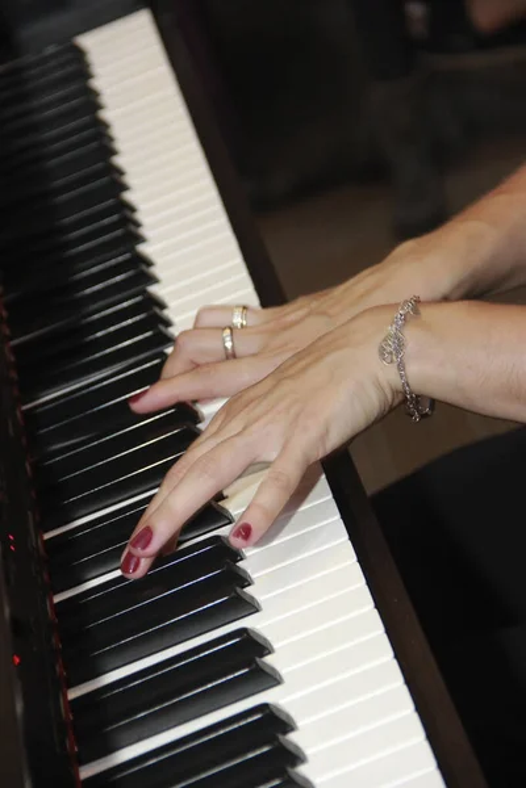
**Question:** I'd like the distance from the camera to the black key near [171, 692]. Report lengths in m. Format: JSON
**Answer:** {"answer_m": 0.660}

**Question:** How long is the black key near [171, 692] in actual size? Report lengths in m. Format: JSON
**Answer:** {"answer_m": 0.091}

**Question:** Say the depth of the silver bracelet near [397, 355]. Report lengths in m. Format: JSON
**Answer:** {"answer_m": 0.725}

**Question:** I'd like to know the distance between the black key near [171, 692] and the silver bracelet near [397, 355]. Report lengths in m. Format: JSON
**Answer:** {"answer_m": 0.190}

